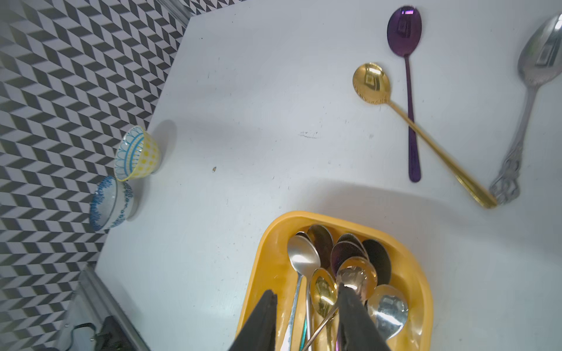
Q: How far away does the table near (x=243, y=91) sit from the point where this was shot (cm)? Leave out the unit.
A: 38.5
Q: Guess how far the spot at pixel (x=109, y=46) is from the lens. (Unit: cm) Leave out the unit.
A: 49.3
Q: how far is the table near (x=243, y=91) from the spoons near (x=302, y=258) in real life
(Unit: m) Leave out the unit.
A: 0.315
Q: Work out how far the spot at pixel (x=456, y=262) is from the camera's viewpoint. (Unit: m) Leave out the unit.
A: 0.188
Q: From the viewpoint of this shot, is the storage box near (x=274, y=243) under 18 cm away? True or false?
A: false
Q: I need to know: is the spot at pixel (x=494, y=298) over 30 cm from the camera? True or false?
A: false
